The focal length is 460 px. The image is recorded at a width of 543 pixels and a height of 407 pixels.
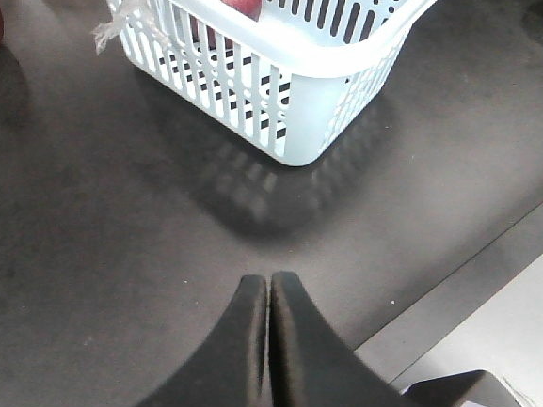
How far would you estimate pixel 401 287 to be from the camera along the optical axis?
35.7 centimetres

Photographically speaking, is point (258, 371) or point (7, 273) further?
point (7, 273)

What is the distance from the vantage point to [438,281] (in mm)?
359

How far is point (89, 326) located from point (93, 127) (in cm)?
18.0

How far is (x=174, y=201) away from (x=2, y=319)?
146 mm

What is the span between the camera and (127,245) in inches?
14.15

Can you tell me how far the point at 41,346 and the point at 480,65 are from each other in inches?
18.79

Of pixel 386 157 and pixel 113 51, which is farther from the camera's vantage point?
pixel 113 51

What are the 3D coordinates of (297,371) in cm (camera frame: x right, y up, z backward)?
(0.4, -2.7, -7.5)

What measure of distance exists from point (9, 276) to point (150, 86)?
207 mm

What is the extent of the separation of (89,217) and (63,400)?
0.134 meters

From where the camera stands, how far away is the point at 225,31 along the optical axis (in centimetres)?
28.7

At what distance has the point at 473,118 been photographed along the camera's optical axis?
450 millimetres

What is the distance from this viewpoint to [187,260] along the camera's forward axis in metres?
0.356

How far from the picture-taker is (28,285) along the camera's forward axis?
339mm

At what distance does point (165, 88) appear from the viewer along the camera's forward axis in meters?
0.441

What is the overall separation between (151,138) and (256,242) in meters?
0.137

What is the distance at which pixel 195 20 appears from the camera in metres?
0.357

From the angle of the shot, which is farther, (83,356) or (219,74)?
(219,74)

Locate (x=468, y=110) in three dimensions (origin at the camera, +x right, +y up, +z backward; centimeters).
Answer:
(19.2, 9.1, -45.5)

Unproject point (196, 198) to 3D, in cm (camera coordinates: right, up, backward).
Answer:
(-6.3, 0.4, -38.4)

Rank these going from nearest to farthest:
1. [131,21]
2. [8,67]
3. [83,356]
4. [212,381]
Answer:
[212,381] < [83,356] < [131,21] < [8,67]

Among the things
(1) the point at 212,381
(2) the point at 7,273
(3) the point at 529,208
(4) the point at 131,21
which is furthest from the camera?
(3) the point at 529,208
